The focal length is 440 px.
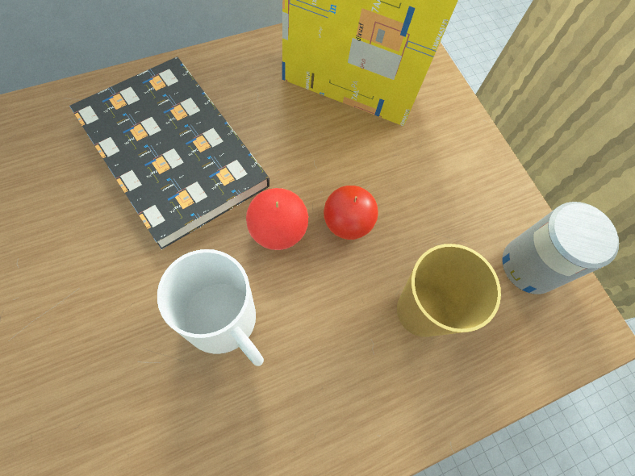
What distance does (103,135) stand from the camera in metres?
0.543

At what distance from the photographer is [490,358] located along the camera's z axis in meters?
0.503

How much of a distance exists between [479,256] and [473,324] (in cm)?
6.7

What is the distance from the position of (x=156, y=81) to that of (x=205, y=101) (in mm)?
71

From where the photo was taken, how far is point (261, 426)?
45.8cm

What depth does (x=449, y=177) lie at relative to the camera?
23.20 inches

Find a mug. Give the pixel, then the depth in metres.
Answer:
(210, 302), 0.497 metres

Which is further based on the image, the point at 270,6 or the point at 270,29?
the point at 270,6

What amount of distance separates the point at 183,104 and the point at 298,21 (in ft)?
0.585

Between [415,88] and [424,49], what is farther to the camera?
[415,88]

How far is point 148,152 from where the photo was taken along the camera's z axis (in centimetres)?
53.9

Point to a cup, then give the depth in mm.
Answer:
(449, 293), 503 mm

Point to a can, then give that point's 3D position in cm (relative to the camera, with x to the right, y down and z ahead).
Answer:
[561,248], at (24.4, 1.1, 44.1)

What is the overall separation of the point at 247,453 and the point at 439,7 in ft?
1.605

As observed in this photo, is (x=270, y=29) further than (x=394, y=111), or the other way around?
(x=270, y=29)

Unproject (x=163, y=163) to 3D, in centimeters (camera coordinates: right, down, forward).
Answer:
(-18.7, -9.1, 53.5)

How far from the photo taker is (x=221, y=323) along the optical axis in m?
0.490

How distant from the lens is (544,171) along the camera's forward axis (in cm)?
102.4

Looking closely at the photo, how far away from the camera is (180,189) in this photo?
524 millimetres

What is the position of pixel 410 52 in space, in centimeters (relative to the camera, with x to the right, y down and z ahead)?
(10.6, -21.1, 50.1)

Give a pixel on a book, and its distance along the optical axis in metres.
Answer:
(170, 150), 0.543 metres
